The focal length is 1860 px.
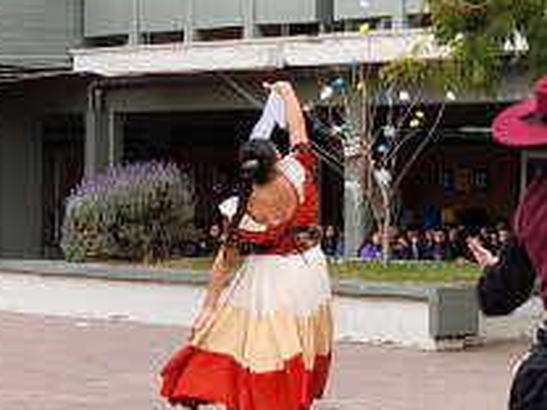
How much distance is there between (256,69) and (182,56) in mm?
1553

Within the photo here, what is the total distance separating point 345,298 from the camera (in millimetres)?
19293

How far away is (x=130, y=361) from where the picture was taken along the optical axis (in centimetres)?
1740

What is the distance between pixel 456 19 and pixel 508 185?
14.9 m

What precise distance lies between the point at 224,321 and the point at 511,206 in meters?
21.3

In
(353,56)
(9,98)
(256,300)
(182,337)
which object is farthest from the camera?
(9,98)

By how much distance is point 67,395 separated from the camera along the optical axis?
47.7 feet

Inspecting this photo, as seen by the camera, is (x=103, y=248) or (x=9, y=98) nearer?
(x=103, y=248)

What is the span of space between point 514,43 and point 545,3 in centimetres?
126

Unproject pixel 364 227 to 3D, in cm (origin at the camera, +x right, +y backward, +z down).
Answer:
(141, -2885, 35)

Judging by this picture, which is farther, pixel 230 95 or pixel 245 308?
pixel 230 95

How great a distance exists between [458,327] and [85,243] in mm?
7192

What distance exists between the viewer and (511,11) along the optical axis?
55.4 feet

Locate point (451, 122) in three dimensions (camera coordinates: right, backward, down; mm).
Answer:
(3088, -32256, -1446)

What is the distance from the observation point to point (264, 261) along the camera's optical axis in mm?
11037

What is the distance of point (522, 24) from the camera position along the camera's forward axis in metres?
16.9

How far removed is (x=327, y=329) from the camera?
36.4 ft

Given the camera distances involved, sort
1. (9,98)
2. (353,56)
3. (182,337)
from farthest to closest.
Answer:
(9,98), (353,56), (182,337)

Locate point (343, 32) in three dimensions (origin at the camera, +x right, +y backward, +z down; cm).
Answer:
(111, -2972, -275)

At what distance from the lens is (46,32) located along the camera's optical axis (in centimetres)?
3405

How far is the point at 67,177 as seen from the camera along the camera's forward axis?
1545 inches

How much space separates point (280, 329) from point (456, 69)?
7036 millimetres

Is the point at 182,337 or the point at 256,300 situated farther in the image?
the point at 182,337
